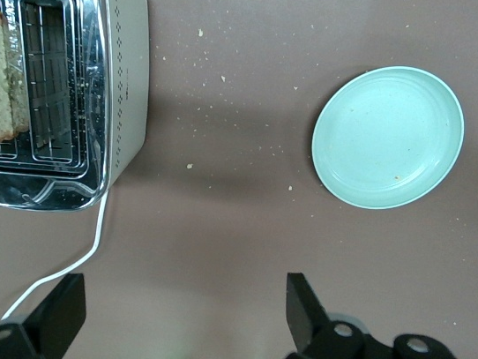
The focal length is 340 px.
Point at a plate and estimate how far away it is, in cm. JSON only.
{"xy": [388, 133], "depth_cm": 46.8}
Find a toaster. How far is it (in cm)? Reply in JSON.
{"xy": [75, 10], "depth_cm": 26.9}
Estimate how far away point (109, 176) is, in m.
0.326
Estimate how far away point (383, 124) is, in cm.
46.5
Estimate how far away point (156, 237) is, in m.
0.538
